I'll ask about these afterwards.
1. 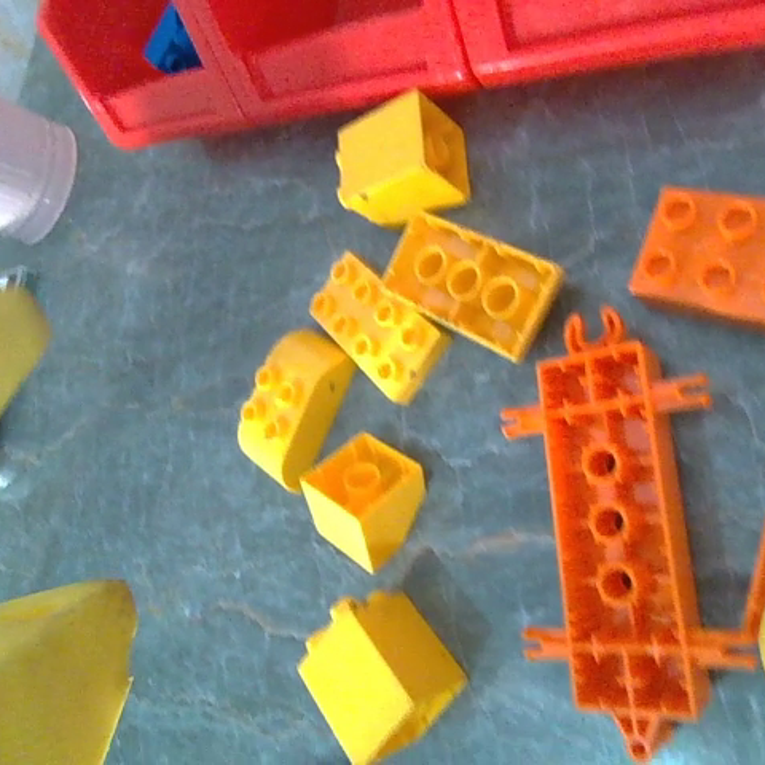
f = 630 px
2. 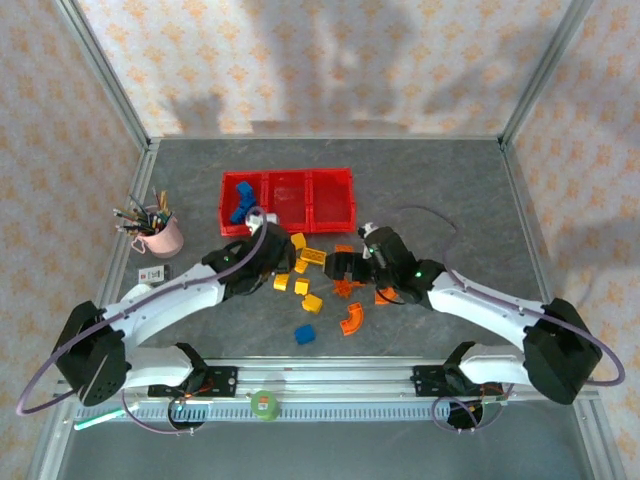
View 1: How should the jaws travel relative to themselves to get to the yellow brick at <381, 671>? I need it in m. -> 0.021 m to the left, then 0.092 m down, then 0.063 m forward
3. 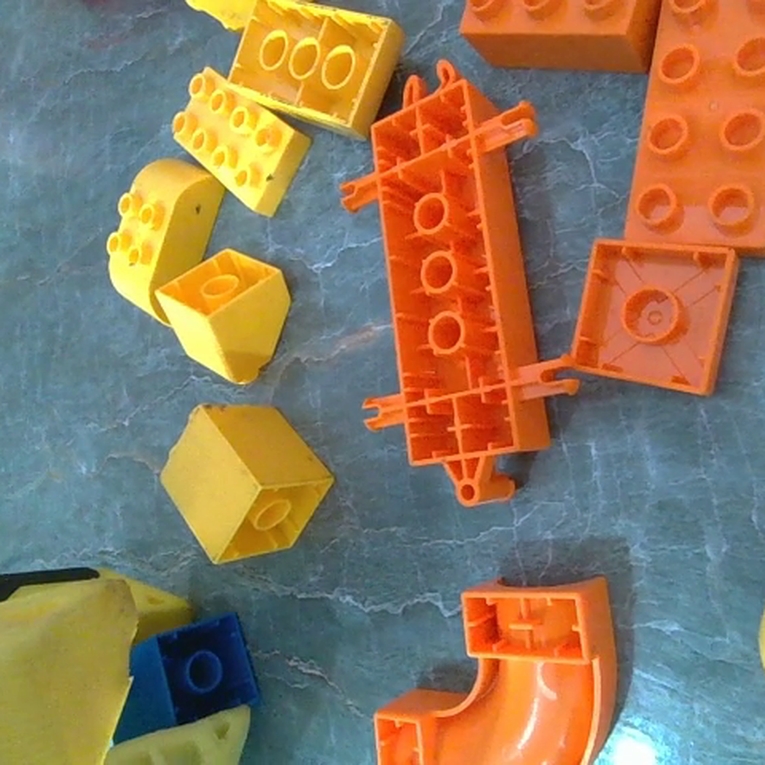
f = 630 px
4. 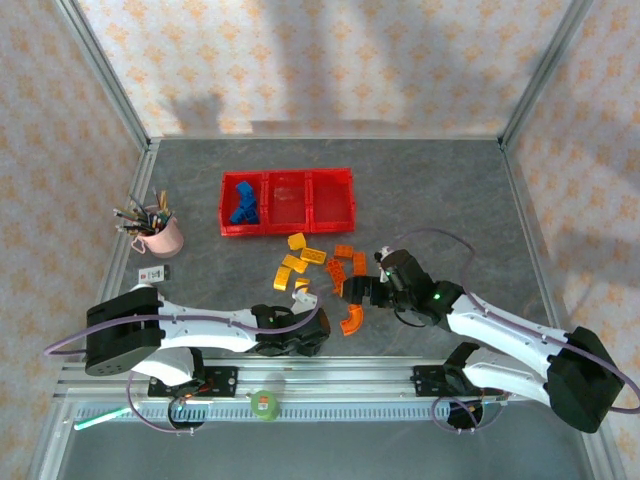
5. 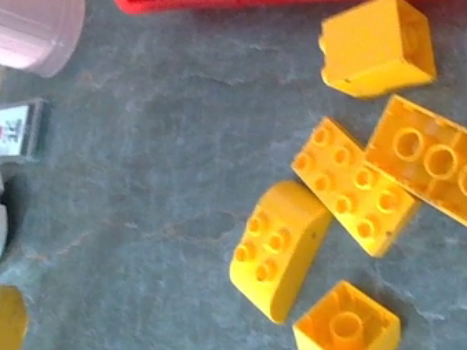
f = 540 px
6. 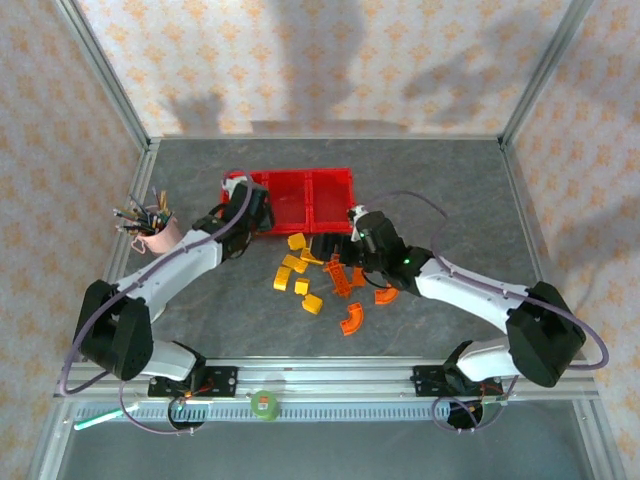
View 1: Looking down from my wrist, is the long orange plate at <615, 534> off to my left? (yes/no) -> no
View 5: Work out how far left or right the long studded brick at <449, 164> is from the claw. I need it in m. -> 0.060 m to the right
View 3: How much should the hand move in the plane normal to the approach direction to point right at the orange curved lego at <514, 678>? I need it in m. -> 0.016 m to the right, then 0.059 m down
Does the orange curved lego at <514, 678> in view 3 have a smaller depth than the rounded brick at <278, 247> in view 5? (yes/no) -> yes
